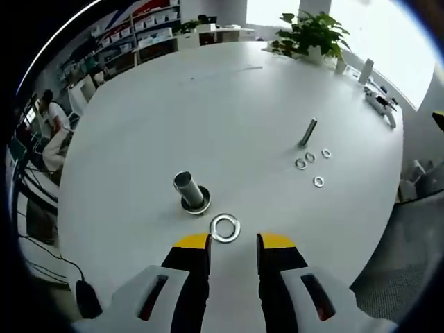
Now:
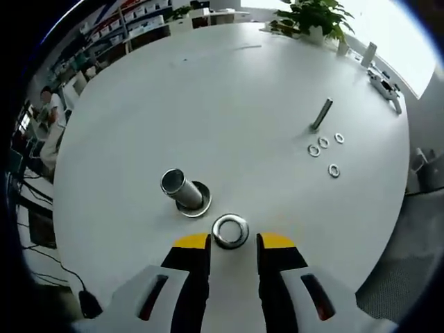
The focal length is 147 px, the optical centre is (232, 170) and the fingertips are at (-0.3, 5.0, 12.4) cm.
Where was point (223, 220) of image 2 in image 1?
[219, 219]
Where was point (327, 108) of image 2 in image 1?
[312, 127]
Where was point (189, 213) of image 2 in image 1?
[191, 210]
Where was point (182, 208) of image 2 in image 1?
[186, 206]
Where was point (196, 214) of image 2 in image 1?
[197, 211]
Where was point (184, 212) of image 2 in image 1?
[187, 210]
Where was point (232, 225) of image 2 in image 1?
[226, 223]
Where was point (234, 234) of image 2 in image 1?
[228, 230]
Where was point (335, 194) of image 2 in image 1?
[319, 203]
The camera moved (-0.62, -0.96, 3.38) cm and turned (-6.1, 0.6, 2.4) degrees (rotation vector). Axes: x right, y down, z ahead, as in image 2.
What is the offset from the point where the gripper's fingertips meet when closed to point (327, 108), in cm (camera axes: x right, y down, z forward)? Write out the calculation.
In image 1: (312, 127)
Lens distortion: too large to triangulate
Depth ≈ 14.2 cm
Right of the camera ≈ 11.7 cm
Down from the camera ≈ -7.6 cm
Offset = (right, down, depth) - fingertips = (11.7, -7.6, 14.2) - (-0.3, 5.0, 12.4) = (12.0, -12.6, 1.8) cm
Would the fingertips close on that exact spot? no
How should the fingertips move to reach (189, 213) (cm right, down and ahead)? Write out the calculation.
In image 1: (191, 210)
Lens distortion: small
Corrected for the turn = (191, 210) rotated by (6.1, -0.6, -2.4) degrees = (192, 195)
Parallax in y = 195 - 213 = -18 px
Pixels from centre = 195 - 170 = 25 px
Depth = (focal length * move down - pixels from centre * move ahead) / parallax = (147 * (-0.96) - 25 * 3.38) / (-18) = (-141.12 - 84.5) / (-18) = -225.62 / (-18) = 12.5 cm
Right of the camera ≈ -3.9 cm
Down from the camera ≈ 3.9 cm
Offset = (right, down, depth) - fingertips = (-3.9, 3.9, 12.5) - (-0.3, 5.0, 12.4) = (-3.6, -1.1, 0.1) cm
Would the fingertips close on that exact spot? maybe
